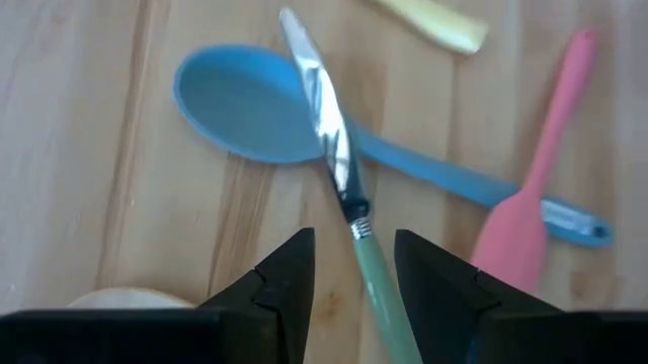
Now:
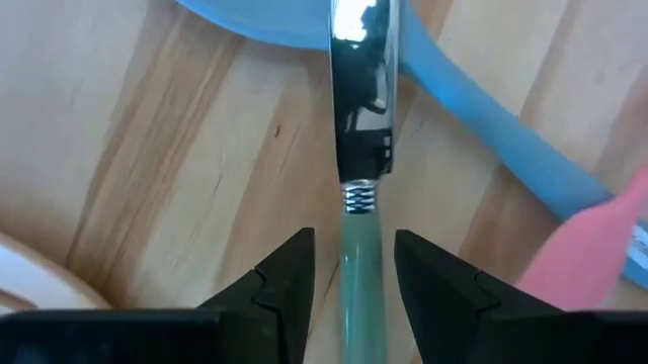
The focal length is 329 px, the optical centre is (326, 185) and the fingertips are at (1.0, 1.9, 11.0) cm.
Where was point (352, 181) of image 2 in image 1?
[354, 221]
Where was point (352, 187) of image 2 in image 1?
[355, 224]
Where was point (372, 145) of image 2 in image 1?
[358, 197]
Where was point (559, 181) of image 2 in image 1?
[483, 189]
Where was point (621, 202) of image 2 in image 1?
[527, 189]
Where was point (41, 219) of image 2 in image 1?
[188, 281]
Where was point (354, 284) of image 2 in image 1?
[380, 298]
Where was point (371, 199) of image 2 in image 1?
[367, 228]
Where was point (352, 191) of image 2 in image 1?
[355, 226]
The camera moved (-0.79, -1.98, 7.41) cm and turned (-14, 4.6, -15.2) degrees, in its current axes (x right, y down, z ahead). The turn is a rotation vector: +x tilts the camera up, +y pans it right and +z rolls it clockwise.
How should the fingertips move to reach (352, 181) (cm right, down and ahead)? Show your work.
In image 1: (354, 221)
Lens distortion: small
Corrected for the turn = (354, 221) rotated by (14, -4.6, 15.2) degrees = (328, 144)
Disparity in y = 144 − 181 = -37 px
Pixels from centre = 144 − 185 = -41 px
Depth = (focal length × move down − pixels from centre × move ahead) ÷ disparity = (329 × (-1.98) − (-41) × 7.41) ÷ (-37) = (-651.42 − (-303.81)) ÷ (-37) = -347.61 ÷ (-37) = 9.4 cm
Right of the camera = (x − centre x) × depth ÷ focal length = (352 − 326) × 9.4 ÷ 329 = 0.7 cm
Down from the camera = (y − centre y) × depth ÷ focal length = (181 − 185) × 9.4 ÷ 329 = -0.1 cm
Offset = (right, down, depth) − fingertips = (0.7, -0.1, 9.4) − (1.0, 1.9, 11.0) = (-0.3, -2.0, -1.6) cm
Between the fingers? no
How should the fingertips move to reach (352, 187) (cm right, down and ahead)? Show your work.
In image 1: (355, 224)
Lens distortion: small
Corrected for the turn = (355, 224) rotated by (14, -4.6, 15.2) degrees = (328, 147)
Disparity in y = 147 − 187 = -40 px
Pixels from centre = 147 − 185 = -38 px
Depth = (focal length × move down − pixels from centre × move ahead) ÷ disparity = (329 × (-1.98) − (-38) × 7.41) ÷ (-40) = (-651.42 − (-281.58)) ÷ (-40) = -369.84 ÷ (-40) = 9.2 cm
Right of the camera = (x − centre x) × depth ÷ focal length = (352 − 326) × 9.2 ÷ 329 = 0.7 cm
Down from the camera = (y − centre y) × depth ÷ focal length = (187 − 185) × 9.2 ÷ 329 = 0.1 cm
Offset = (right, down, depth) − fingertips = (0.7, 0.1, 9.2) − (1.0, 1.9, 11.0) = (-0.3, -1.8, -1.8) cm
Between the fingers? no
